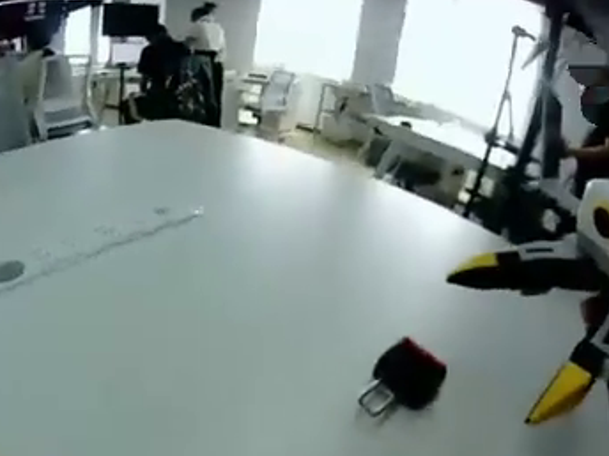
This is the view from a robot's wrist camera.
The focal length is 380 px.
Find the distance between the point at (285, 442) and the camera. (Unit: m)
0.219
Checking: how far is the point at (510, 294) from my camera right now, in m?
0.521
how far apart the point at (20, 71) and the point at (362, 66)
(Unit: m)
4.062
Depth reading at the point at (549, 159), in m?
0.716
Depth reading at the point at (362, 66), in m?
4.206
